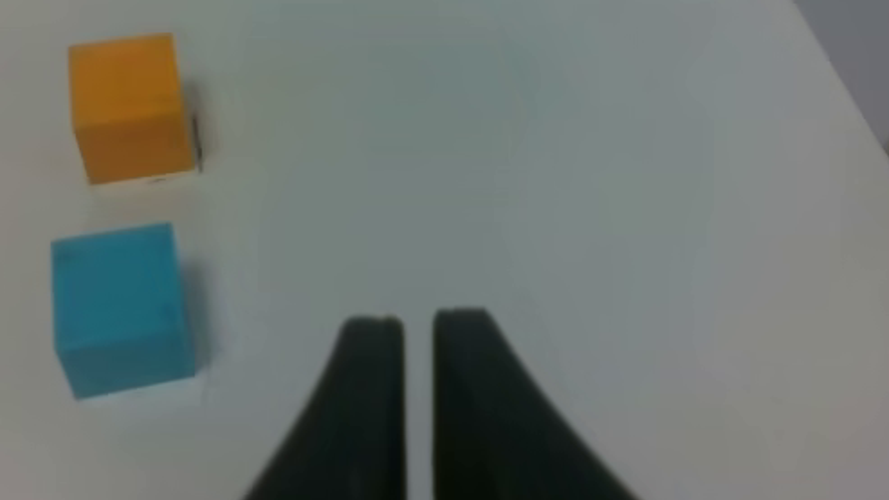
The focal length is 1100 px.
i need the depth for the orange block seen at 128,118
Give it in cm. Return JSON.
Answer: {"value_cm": 41.0}
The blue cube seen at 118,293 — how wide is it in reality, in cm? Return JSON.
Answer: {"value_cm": 4.1}
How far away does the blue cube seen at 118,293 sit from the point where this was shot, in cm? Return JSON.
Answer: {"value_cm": 36.5}
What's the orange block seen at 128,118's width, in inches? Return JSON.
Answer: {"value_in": 1.6}
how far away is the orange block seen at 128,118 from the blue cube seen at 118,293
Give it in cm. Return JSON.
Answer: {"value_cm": 7.3}
